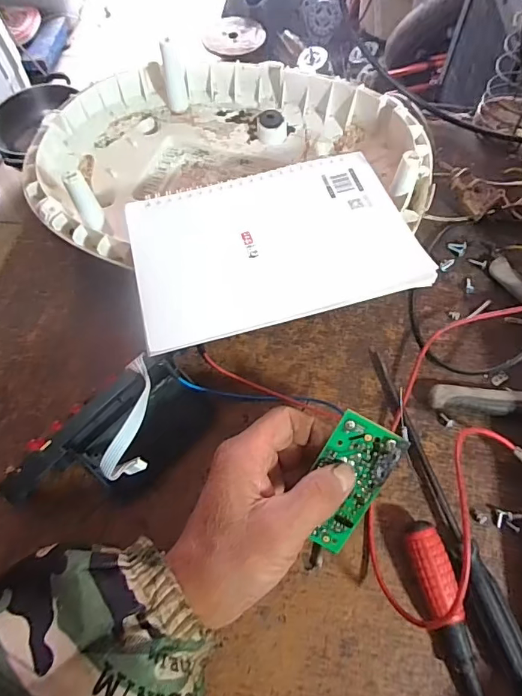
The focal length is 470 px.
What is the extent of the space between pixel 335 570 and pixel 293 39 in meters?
1.98

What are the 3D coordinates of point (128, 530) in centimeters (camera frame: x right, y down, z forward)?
(-9.4, 12.9, 32.8)

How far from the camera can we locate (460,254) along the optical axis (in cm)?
41.7

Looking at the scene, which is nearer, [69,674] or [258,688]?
[69,674]

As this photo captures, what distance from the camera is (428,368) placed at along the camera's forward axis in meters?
0.37

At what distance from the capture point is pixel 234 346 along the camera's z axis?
38.4cm

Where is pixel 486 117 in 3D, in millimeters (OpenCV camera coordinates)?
(231, -237, 477)

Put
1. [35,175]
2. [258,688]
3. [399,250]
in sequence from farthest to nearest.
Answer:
[35,175] > [399,250] > [258,688]

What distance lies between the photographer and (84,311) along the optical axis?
15.94 inches

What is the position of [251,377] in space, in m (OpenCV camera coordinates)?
(-0.008, 0.023, 0.372)

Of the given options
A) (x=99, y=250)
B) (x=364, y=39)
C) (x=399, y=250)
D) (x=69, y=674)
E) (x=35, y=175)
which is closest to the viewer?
(x=69, y=674)

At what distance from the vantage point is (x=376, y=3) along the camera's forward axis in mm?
1604

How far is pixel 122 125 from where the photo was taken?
47.9cm

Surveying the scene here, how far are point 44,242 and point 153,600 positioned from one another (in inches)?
13.00

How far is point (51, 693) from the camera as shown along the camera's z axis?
205mm

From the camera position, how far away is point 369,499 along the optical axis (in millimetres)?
288

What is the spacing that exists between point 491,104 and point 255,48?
152.8 centimetres

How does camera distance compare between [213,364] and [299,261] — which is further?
[213,364]

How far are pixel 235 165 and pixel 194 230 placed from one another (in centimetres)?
14.2

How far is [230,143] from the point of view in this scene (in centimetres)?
46.3

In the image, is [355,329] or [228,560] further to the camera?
[355,329]

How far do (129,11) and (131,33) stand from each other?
0.16m

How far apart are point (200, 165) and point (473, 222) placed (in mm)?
270
